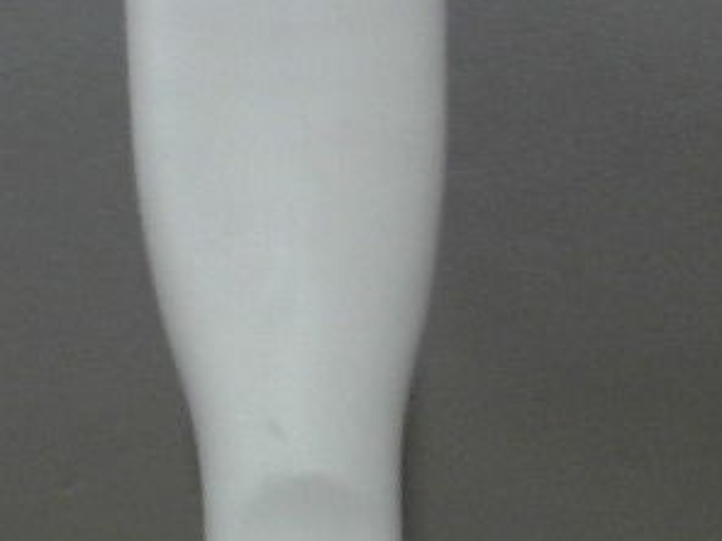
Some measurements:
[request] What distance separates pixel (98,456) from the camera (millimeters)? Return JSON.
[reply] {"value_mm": 220}
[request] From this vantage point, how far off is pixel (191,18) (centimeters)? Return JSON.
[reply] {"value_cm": 15.8}
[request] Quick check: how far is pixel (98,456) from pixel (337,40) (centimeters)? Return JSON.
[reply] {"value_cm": 10.5}
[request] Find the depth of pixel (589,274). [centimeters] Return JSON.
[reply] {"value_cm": 22.3}
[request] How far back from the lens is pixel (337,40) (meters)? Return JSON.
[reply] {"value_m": 0.158}
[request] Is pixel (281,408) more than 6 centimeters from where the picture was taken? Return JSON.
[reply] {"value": true}
